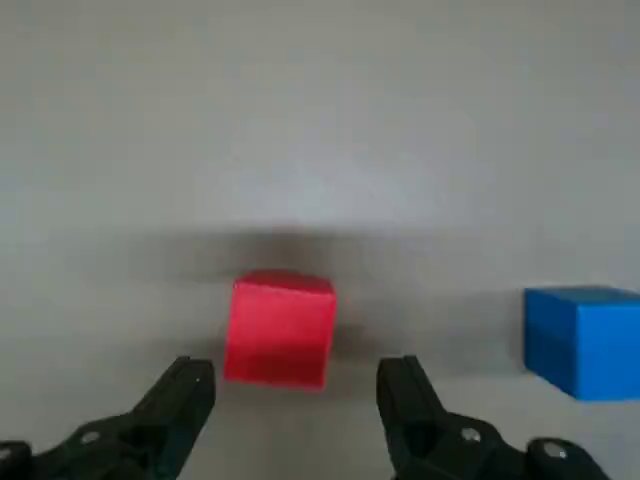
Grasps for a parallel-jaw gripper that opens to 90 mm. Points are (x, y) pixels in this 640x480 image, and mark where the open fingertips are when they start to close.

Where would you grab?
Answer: [[217, 313], [347, 330]]

